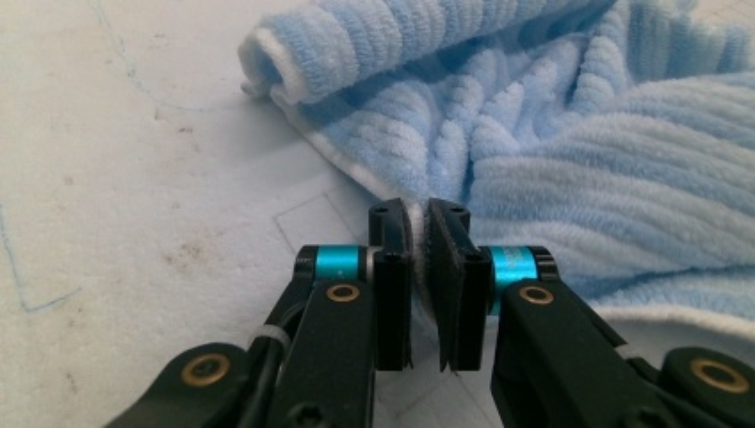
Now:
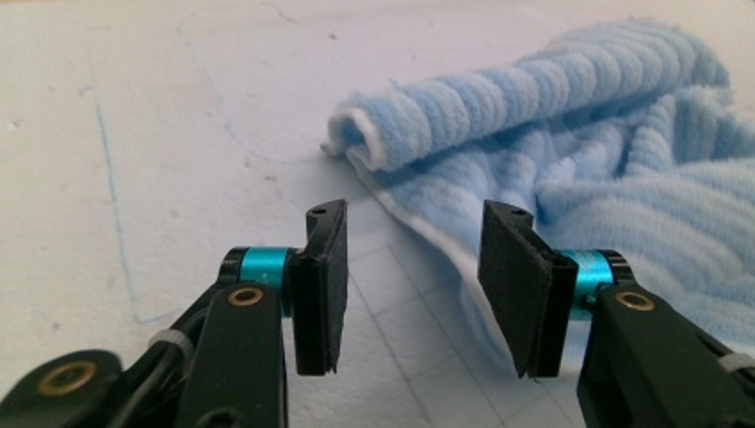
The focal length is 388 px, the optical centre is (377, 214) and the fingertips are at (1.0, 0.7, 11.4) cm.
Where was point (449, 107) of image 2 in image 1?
[374, 18]
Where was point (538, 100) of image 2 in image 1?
[482, 7]
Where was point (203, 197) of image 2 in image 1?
[105, 157]
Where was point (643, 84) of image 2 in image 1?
out of view
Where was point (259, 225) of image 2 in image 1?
[173, 184]
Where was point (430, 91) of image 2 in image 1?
[350, 2]
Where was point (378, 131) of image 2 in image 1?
[288, 51]
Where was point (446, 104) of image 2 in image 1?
[369, 14]
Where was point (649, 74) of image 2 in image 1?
out of view
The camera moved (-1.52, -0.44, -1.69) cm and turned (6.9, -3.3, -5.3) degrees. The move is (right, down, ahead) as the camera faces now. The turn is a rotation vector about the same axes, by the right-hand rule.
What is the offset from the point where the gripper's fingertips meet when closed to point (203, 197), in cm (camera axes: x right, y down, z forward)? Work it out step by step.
Match in image 1: (105, 157)
Lens distortion: small
With the camera's turn undone = (105, 157) rotated by (-6.9, 3.3, 5.3) degrees = (144, 183)
Disparity in x = 144 - 203 = -59 px
Pixels from centre = 144 - 377 = -233 px
Depth = (focal length * move right - pixels from centre * move ahead) / disparity = (388 * (-1.52) - (-233) * (-1.69)) / (-59) = (-589.76 - 393.77) / (-59) = -983.53 / (-59) = 16.7 cm
Right of the camera = (x - centre x) * depth / focal length = (203 - 377) * 16.7 / 388 = -7.5 cm
Down from the camera = (y - centre y) * depth / focal length = (197 - 214) * 16.7 / 388 = -0.7 cm
From the fingertips = (right, down, depth) - fingertips = (-7.5, -0.7, 16.7) - (1.0, 0.7, 11.4) = (-8.5, -1.4, 5.3) cm
Is that point where the fingertips would close? no
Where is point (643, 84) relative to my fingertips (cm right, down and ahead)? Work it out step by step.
Match in image 1: out of view, so can't triangulate
Depth: about 19.1 cm
Right of the camera = (x - centre x) * depth / focal length = (643 - 377) * 19.1 / 388 = 13.1 cm
Down from the camera = (y - centre y) * depth / focal length = (84 - 214) * 19.1 / 388 = -6.4 cm
From the fingertips = (right, down, depth) - fingertips = (13.1, -6.4, 19.1) - (1.0, 0.7, 11.4) = (12.1, -7.1, 7.7) cm
Is that point where the fingertips would close? no
